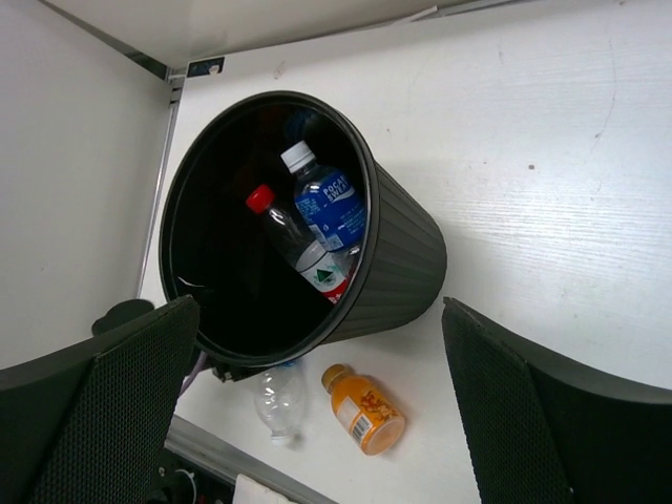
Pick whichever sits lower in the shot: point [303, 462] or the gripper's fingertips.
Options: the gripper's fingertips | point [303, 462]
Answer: point [303, 462]
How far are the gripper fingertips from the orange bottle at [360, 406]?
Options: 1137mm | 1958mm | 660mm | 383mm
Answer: 383mm
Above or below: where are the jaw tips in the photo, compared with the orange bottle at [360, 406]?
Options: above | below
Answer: above
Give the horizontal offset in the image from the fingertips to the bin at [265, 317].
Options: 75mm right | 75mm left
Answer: 75mm left
